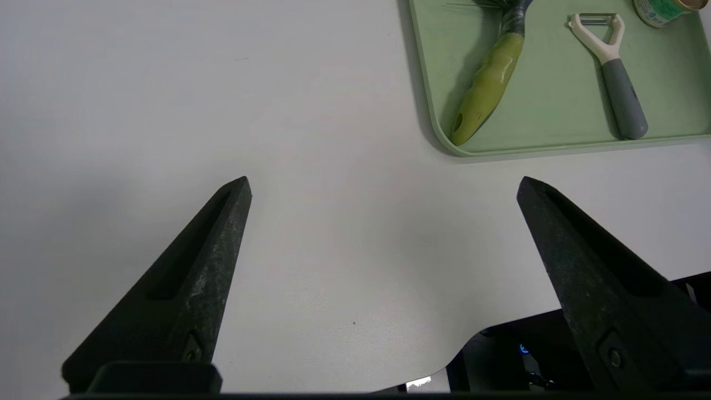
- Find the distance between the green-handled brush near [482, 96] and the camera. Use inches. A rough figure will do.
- 12 in
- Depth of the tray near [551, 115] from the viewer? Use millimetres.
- 349 mm
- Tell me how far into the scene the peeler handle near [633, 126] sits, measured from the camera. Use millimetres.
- 353 mm
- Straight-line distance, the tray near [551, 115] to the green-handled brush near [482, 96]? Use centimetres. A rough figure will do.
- 10 cm
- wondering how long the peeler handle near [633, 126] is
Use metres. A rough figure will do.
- 0.09 m
